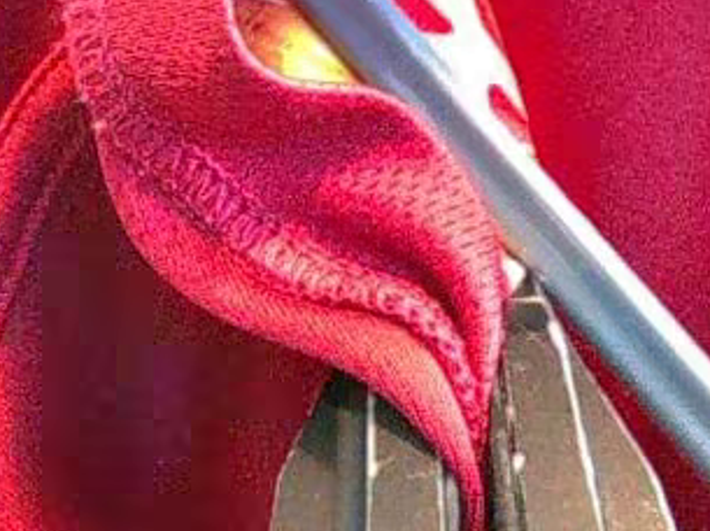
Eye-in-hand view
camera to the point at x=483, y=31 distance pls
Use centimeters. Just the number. 10.1
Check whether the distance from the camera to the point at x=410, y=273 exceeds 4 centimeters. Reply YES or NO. YES.
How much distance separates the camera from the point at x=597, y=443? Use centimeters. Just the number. 7.4
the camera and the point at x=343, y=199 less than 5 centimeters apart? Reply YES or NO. NO.
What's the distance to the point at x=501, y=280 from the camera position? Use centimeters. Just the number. 7.8
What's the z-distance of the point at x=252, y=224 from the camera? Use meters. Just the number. 0.076
